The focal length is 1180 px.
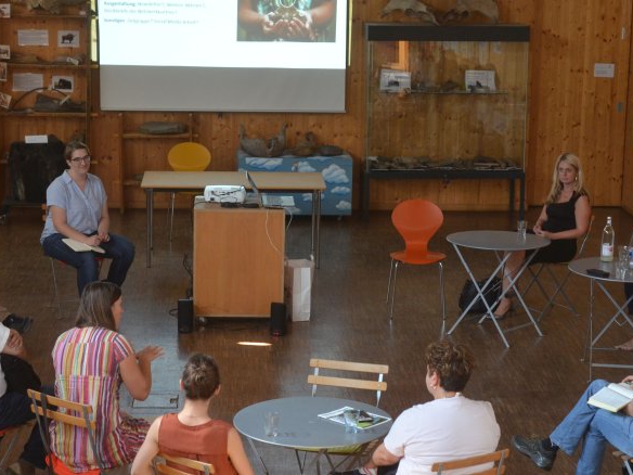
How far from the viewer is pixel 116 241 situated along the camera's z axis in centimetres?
813

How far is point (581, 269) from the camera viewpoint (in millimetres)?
6962

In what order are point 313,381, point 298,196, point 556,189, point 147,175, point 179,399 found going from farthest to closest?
1. point 298,196
2. point 147,175
3. point 556,189
4. point 179,399
5. point 313,381

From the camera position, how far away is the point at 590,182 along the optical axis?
1283cm

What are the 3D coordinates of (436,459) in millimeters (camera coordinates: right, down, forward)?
(417, 772, 4097)

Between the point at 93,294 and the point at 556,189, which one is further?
the point at 556,189

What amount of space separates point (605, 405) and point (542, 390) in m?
1.87

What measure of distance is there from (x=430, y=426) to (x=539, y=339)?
378cm

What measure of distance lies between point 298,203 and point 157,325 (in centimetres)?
423

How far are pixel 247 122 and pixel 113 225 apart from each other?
1866 mm

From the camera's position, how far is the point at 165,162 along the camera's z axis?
12.5m

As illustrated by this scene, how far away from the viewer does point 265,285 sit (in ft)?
26.0

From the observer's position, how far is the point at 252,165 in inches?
468

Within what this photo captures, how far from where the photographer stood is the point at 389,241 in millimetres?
11032

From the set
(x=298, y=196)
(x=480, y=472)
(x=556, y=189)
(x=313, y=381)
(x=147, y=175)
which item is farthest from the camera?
(x=298, y=196)

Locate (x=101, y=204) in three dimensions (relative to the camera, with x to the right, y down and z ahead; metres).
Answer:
(-1.48, -0.23, 8.12)

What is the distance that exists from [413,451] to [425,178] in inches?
325

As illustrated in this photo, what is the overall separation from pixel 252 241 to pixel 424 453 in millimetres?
3933

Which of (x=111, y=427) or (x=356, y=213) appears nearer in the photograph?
(x=111, y=427)

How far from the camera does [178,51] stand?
12.2 meters

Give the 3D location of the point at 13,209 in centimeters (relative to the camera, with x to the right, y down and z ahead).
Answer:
(-318, -29, 1238)

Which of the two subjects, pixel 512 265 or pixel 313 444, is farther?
pixel 512 265

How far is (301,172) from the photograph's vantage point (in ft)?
34.1
